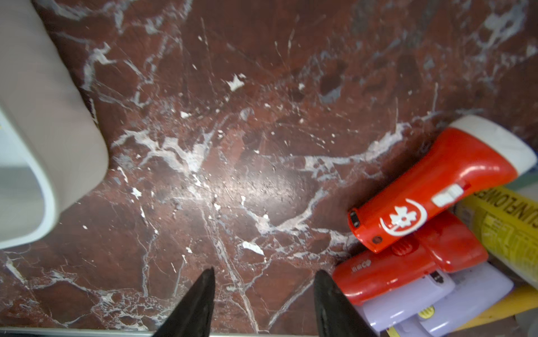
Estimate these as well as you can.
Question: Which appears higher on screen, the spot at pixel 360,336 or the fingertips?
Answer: The fingertips are higher in the frame.

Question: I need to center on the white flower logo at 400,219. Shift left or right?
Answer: Should be right.

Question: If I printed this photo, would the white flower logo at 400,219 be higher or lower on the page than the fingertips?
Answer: The white flower logo at 400,219 is higher in the photo.

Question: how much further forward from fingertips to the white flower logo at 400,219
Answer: Approx. 0.058 m.

